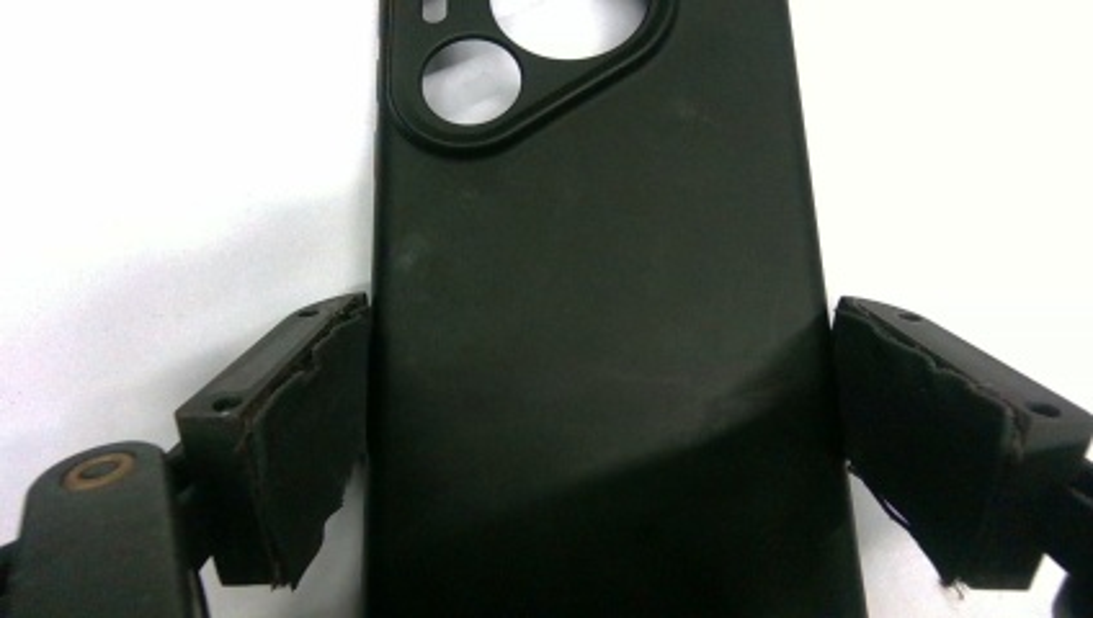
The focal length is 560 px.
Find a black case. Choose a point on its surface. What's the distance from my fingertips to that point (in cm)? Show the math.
Where the fingertips would meet: pixel (594, 346), depth ≈ 11.4 cm
Black case: pixel (609, 477), depth ≈ 9.0 cm
Ahead = object depth - fingertip depth = 9.0 - 11.4 = -2.4 cm
Right of the fingertips ≈ 0.1 cm
Down from the fingertips ≈ 1.9 cm
Straight-line distance = √(ahead² + right² + down²) = √((-2.4)² + 0.1² + 1.9²) = 3.1 cm
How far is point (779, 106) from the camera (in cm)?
9.7
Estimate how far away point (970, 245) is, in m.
0.125
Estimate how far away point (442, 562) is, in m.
0.089
